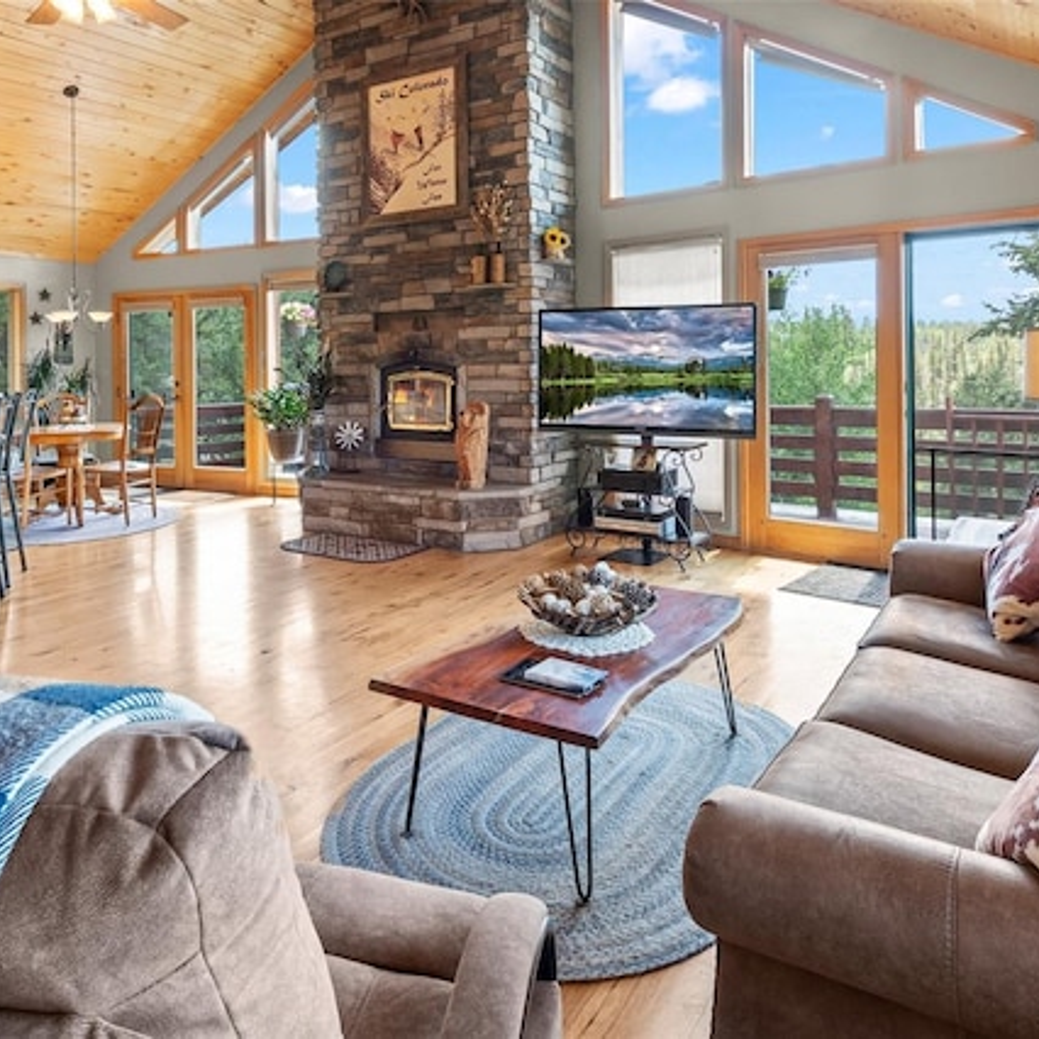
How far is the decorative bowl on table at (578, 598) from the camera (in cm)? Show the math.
Edges: (529, 612), (652, 587)
Real span ≈ 35.8 cm
Apparent span = sqrt((652 - 529)^2 + (612 - 587)^2) = 126 px
Focal length ≈ 930 px
Distance = focal length * real span / apparent span = 930 * 35.8 / 126 = 264.2 cm
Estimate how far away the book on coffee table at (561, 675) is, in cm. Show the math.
Edges: (511, 667), (602, 687)
Real span ≈ 23.0 cm
Apparent span = sqrt((602 - 511)^2 + (687 - 667)^2) = 93 px
Distance = focal length * real span / apparent span = 930 * 23.0 / 93 = 230.0 cm
